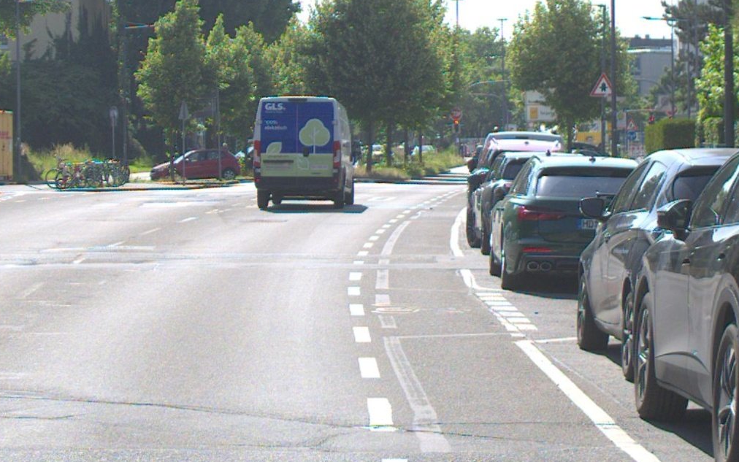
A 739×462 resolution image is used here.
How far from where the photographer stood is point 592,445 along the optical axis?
13.1 meters

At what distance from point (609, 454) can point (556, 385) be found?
3.64 metres

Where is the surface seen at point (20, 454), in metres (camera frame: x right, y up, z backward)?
(-1.74, -1.11, -12.41)

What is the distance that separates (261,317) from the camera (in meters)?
21.8

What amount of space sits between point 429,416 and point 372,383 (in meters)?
1.94

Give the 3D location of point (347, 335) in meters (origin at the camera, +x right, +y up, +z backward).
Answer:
(-0.17, -0.84, -20.15)

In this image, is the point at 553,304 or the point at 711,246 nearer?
the point at 711,246

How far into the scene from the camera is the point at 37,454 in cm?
1241

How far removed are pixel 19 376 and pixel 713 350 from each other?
565 cm

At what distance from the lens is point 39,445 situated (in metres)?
12.8

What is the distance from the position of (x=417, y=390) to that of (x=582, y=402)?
3.74 ft

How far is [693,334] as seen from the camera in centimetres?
1342

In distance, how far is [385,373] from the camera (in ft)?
55.4

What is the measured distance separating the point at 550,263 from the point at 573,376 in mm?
9194

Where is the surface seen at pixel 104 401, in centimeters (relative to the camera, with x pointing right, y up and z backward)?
(-160, -103, -1514)

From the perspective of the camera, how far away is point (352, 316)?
22145mm

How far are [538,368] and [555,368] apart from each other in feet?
0.55

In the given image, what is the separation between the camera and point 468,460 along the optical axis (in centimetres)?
1225

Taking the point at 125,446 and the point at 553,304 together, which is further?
the point at 553,304

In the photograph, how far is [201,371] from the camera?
16.9 meters
